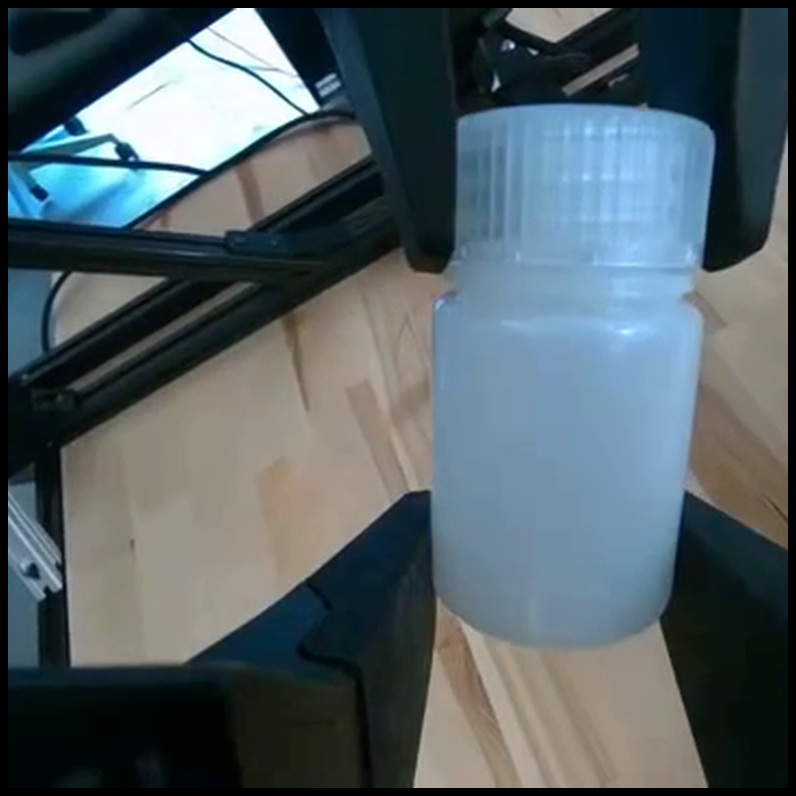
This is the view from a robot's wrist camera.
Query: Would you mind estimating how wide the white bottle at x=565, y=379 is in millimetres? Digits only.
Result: 32
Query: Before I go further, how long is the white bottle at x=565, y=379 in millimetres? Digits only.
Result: 64
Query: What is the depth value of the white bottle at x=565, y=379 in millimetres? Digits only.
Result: 80
